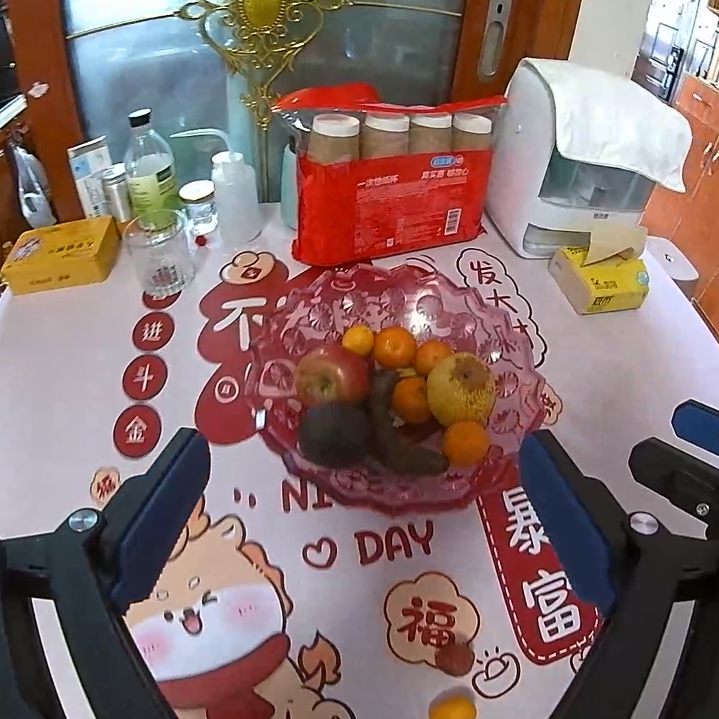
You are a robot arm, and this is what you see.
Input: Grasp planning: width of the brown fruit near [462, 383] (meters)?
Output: 0.06m
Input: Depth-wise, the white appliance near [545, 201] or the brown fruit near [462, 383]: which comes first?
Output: The brown fruit
